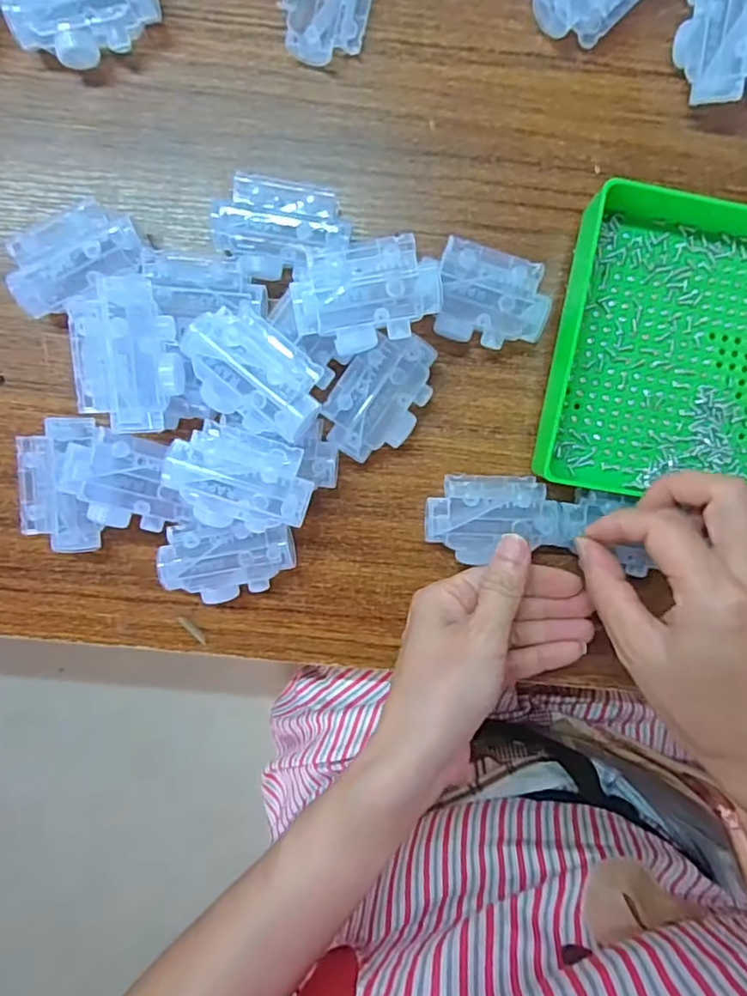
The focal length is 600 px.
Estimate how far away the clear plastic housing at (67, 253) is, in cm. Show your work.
Edge pixels: (9, 292), (132, 221)
True span ≈ 7.2 cm
Span in the image = sqrt((132 - 9)^2 + (292 - 221)^2) = 142 px
Distance = focal length * true span / span in the image = 600 * 7.2 / 142 = 30.4 cm
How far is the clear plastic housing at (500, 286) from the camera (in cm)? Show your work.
Edge pixels: (440, 276), (551, 307)
True span ≈ 6.0 cm
Span in the image = sqrt((551 - 440)^2 + (307 - 276)^2) = 115 px
Distance = focal length * true span / span in the image = 600 * 6.0 / 115 = 31.3 cm
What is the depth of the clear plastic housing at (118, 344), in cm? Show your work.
Edge pixels: (125, 275), (125, 433)
True span ≈ 7.4 cm
Span in the image = 433 - 275 = 158 px
Distance = focal length * true span / span in the image = 600 * 7.4 / 158 = 28.1 cm
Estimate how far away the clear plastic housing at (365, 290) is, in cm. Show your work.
Edge pixels: (295, 322), (438, 267)
True span ≈ 7.5 cm
Span in the image = sqrt((438 - 295)^2 + (322 - 267)^2) = 153 px
Distance = focal length * true span / span in the image = 600 * 7.5 / 153 = 29.4 cm
